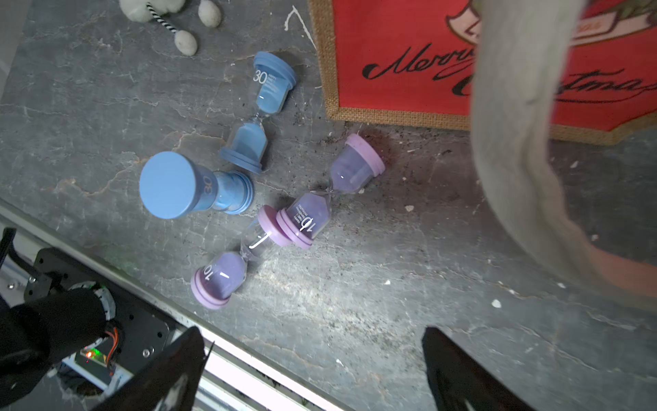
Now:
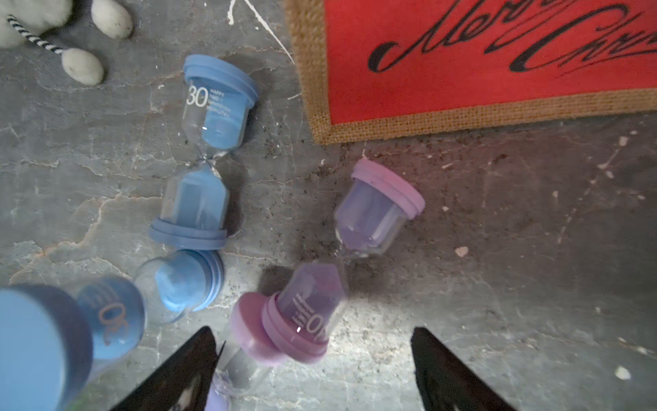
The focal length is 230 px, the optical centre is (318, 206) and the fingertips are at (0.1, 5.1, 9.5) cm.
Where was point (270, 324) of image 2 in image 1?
[282, 220]
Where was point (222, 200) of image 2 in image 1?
[263, 144]
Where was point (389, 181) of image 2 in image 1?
[364, 148]
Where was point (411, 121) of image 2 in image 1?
[390, 114]
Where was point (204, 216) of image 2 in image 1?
[251, 151]
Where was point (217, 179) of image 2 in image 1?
[262, 131]
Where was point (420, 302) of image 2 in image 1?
[376, 236]
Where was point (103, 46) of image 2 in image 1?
[199, 30]
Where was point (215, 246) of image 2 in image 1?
[255, 171]
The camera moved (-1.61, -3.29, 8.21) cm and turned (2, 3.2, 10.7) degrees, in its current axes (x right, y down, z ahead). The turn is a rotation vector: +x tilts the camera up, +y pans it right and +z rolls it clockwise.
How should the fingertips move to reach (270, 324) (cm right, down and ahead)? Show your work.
Same point in image 1: (282, 220)
Lens distortion: small, but non-square pixels can throw off triangulation
Depth by eye ≈ 12.2 cm
Right of the camera ≈ -2.5 cm
Down from the camera ≈ 5.8 cm
From the fingertips = (right, down, depth) - fingertips = (-2.5, 5.8, 12.2) - (0.1, 5.1, 9.5) = (-2.6, 0.7, 2.7) cm
Between the fingers? no
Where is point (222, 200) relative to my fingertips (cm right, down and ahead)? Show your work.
Same point in image 1: (263, 144)
Lens distortion: small, but non-square pixels can throw off triangulation
Depth by eye ≈ 14.2 cm
Right of the camera = (x - centre x) * depth / focal length = (222 - 318) * 14.2 / 230 = -5.9 cm
Down from the camera = (y - centre y) * depth / focal length = (200 - 206) * 14.2 / 230 = -0.4 cm
From the fingertips = (right, down, depth) - fingertips = (-5.9, -0.4, 14.2) - (0.1, 5.1, 9.5) = (-6.0, -5.5, 4.7) cm
Between the fingers? no
